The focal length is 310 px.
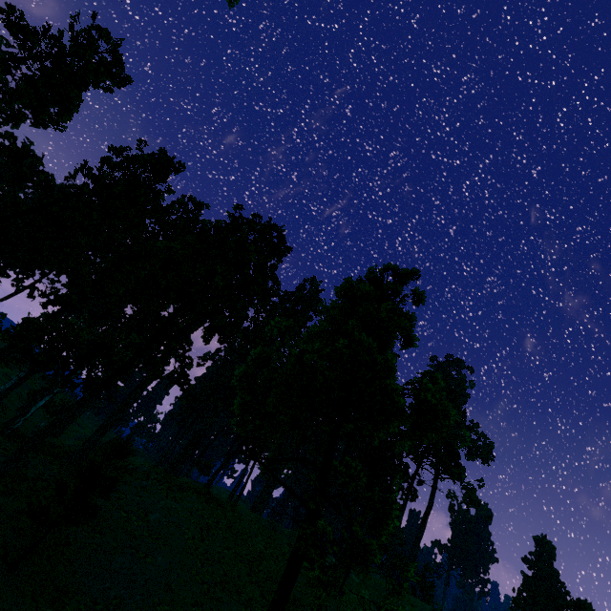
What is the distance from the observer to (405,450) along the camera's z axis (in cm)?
1234

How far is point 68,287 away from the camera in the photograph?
32812mm

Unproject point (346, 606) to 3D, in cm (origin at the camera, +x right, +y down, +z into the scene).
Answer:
(358, 2656, 2694)

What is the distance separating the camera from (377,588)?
31.1 m

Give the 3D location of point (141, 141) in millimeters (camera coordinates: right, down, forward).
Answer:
(-17669, -17669, 32969)

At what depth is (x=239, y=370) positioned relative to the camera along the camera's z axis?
12102mm

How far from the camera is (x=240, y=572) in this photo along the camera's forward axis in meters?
23.5

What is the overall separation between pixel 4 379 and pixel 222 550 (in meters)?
56.2

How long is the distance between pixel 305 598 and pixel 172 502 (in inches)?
543

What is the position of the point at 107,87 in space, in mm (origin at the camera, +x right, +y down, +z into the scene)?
(-22432, -24702, 34594)

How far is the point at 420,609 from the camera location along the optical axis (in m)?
31.1

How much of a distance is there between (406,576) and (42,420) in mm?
64940

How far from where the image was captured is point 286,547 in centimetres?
3020

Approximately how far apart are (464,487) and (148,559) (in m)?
68.1

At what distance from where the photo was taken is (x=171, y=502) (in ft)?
79.4

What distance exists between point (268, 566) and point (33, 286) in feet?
169

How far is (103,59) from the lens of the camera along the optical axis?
32.9 meters

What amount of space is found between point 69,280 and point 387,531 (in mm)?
37773
